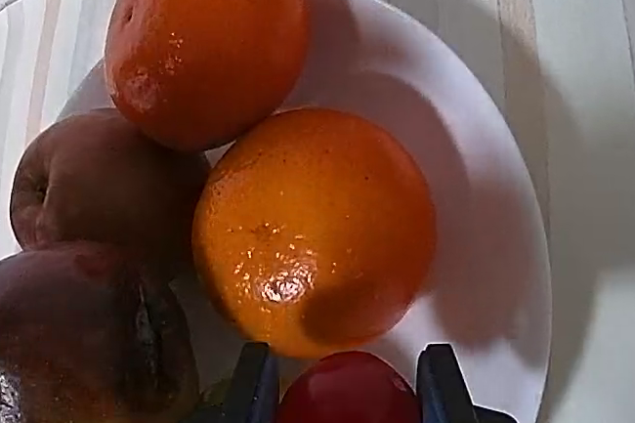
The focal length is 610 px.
Carrying the dark red apple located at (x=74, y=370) to the white plate located at (x=373, y=62) means a horizontal move to the right in the frame.
The way the white plate located at (x=373, y=62) must go, vertically in the frame, to land at the dark red apple is down.
Measured against the orange located at (x=313, y=233), the dark red apple falls to the left in the image.
